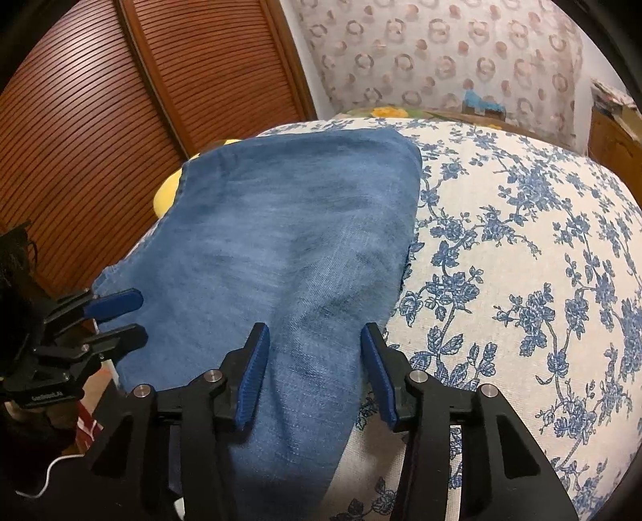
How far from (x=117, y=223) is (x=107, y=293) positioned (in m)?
0.632

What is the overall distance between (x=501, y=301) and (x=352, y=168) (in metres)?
0.131

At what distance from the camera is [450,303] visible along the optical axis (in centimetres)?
12.7

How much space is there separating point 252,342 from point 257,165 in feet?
0.537

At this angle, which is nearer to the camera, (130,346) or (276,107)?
(130,346)

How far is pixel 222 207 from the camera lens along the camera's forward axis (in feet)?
0.656

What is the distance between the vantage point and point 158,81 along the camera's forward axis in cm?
52.0

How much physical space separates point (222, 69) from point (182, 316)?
3.363 ft

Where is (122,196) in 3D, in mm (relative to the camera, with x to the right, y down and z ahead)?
(-620, -226, 604)

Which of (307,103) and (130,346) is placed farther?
(307,103)

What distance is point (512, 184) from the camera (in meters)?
0.171

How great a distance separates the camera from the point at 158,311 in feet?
0.505

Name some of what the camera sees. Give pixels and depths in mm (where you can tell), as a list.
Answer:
- wooden louvred door (120, 100)
- floral bedspread (522, 261): 125 mm

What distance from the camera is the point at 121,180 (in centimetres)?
58.6

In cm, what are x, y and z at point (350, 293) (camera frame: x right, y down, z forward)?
(1.7, 1.3, 11.2)

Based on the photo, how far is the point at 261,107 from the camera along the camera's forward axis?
937mm

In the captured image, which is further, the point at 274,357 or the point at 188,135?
the point at 188,135

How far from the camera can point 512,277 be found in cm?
12.1
